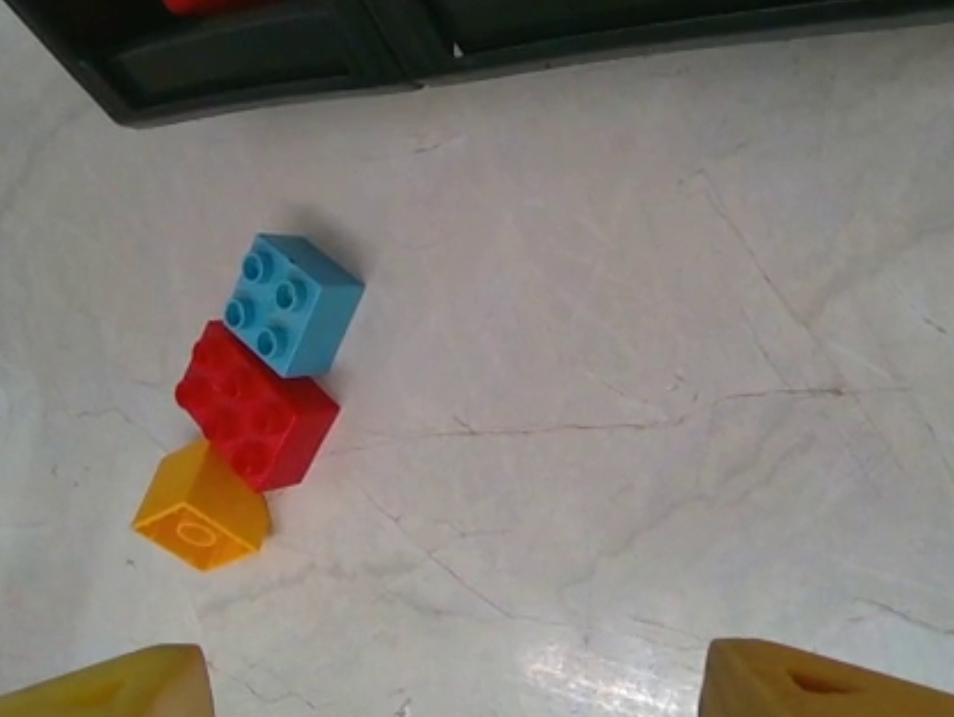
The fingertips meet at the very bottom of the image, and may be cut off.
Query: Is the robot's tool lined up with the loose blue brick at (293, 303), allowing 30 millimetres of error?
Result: nope
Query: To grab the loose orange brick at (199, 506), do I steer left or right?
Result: left
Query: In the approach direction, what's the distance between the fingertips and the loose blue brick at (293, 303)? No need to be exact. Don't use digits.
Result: one hundred sixty-nine millimetres
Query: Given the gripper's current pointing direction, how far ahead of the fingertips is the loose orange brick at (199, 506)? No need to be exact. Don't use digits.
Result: one hundred sixty-five millimetres
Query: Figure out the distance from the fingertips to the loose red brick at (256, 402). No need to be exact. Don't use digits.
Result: one hundred ninety-one millimetres
